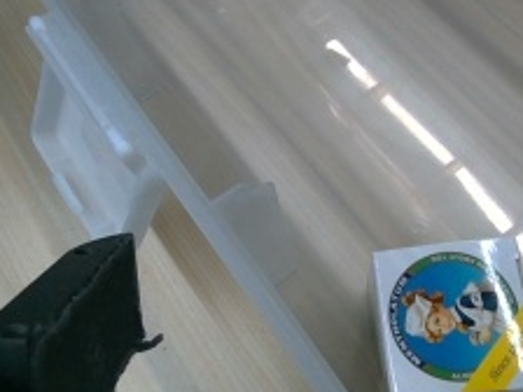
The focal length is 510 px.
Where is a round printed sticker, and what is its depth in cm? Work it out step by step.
Position in the image: (454, 304)
Endpoints: (408, 360), (483, 265)
Size in the image = √((483 - 408)² + (360 - 265)²) = 121 px
True size ≈ 3.7 cm
Depth = focal length · true size / size in the image = 510 · 3.7 / 121 = 15.6 cm
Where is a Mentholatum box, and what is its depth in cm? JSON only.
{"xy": [454, 341], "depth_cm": 14.6}
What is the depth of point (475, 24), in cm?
26.1
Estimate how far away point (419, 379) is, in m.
0.14
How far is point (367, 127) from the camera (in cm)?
24.7
